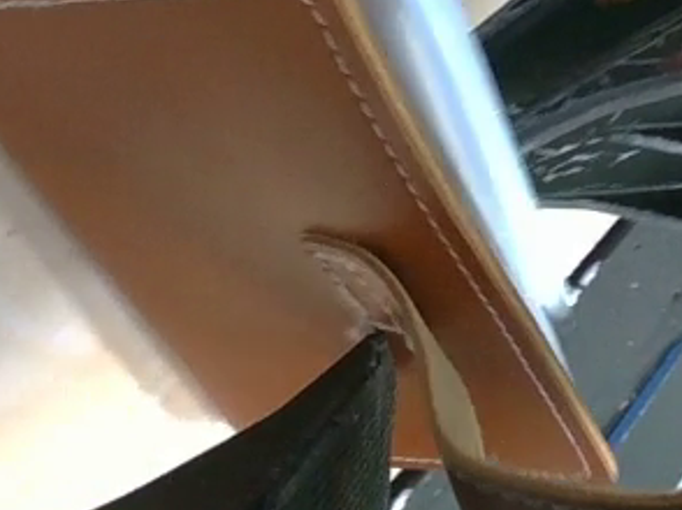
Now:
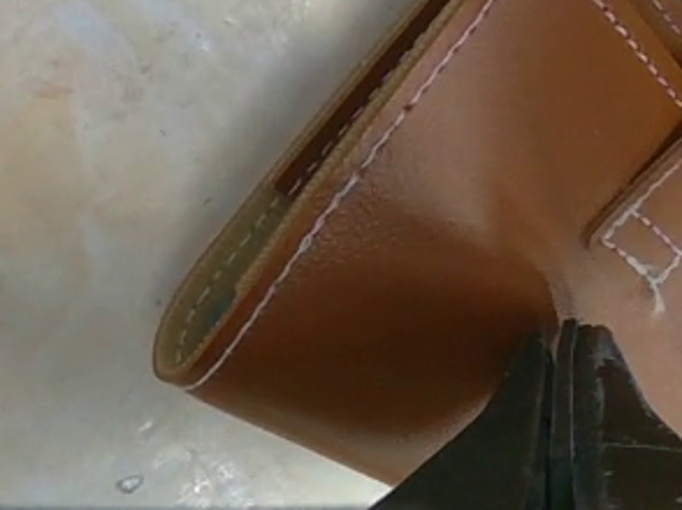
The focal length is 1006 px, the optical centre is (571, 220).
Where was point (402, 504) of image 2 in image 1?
on the gripper
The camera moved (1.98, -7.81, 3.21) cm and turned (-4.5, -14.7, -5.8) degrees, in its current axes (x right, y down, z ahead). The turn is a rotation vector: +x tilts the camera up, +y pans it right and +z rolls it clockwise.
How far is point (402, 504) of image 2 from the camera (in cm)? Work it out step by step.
Match in image 1: it moves with the camera, so can't triangulate
Estimated depth ~ 8.4 cm
